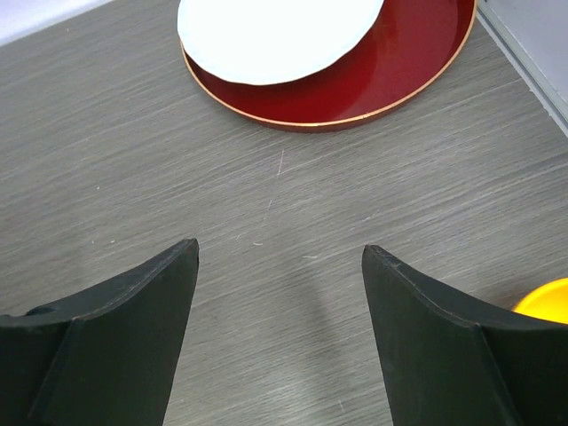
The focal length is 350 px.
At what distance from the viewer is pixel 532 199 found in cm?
28.1

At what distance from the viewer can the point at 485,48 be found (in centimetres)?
33.6

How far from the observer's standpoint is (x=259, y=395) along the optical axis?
0.27 meters

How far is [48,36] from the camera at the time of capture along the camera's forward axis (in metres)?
0.45

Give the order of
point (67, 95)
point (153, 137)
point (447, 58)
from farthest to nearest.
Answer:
1. point (67, 95)
2. point (153, 137)
3. point (447, 58)

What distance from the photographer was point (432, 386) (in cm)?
8.0

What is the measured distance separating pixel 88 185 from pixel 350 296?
0.28 metres

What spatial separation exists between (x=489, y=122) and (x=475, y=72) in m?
0.06

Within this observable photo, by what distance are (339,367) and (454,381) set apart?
0.691ft

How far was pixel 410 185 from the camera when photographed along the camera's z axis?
302 millimetres

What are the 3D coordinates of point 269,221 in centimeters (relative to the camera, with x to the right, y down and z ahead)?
(-1.4, 0.8, 31.2)

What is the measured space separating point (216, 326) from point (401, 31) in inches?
13.07

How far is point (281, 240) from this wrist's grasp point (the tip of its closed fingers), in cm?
15.5

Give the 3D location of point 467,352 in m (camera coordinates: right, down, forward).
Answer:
(0.034, 0.027, 0.065)

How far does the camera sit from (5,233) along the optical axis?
0.35 m

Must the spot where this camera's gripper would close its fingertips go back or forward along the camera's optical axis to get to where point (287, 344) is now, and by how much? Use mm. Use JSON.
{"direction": "forward", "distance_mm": 126}

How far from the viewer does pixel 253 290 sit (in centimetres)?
29.4

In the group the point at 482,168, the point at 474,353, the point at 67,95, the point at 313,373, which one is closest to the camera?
the point at 474,353

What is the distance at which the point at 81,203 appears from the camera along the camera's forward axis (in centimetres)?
35.2

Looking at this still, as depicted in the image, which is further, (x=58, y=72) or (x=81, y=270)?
(x=58, y=72)

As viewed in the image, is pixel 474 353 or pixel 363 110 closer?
pixel 474 353

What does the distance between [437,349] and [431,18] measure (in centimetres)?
36.5

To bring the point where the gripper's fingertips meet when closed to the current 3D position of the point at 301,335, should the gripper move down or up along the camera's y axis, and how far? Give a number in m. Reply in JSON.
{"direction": "down", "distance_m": 0.079}

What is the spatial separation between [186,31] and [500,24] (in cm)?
32.1

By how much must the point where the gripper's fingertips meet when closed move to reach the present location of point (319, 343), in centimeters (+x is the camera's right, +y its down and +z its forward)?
(2.9, 8.5, 12.2)

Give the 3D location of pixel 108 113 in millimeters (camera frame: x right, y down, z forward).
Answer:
(-198, -112, 387)

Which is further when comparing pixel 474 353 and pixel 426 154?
pixel 426 154
